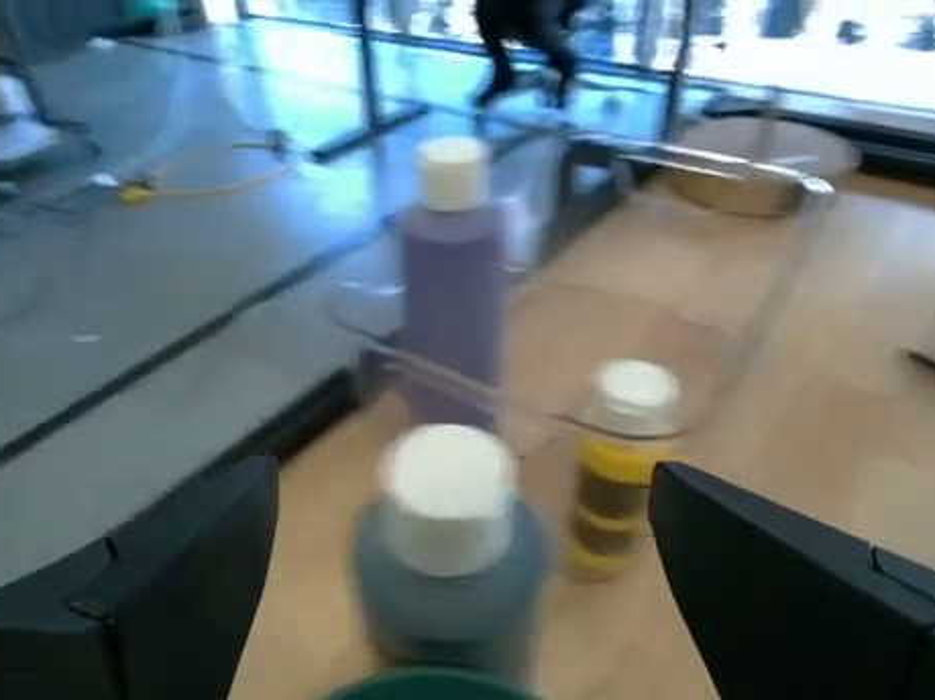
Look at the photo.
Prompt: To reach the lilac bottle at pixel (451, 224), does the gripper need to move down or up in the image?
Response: up

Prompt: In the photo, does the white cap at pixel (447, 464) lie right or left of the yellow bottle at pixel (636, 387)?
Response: left

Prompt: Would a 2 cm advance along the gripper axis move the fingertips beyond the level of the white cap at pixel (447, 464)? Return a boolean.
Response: False

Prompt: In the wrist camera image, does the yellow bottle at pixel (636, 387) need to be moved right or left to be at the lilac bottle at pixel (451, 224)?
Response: left

